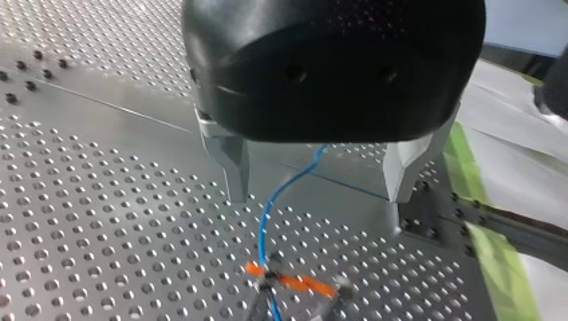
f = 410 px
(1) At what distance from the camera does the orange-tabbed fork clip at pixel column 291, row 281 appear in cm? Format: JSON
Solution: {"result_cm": 34.1}
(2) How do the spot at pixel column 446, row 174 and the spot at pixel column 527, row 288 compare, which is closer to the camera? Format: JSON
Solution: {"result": "spot at pixel column 527, row 288"}
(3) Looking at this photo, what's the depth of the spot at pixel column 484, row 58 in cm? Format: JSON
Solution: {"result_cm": 108.1}
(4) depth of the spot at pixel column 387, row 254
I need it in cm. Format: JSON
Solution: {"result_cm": 40.2}
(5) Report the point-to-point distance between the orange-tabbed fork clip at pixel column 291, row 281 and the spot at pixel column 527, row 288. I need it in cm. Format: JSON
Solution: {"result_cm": 25.8}
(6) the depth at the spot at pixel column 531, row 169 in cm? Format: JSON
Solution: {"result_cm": 64.2}
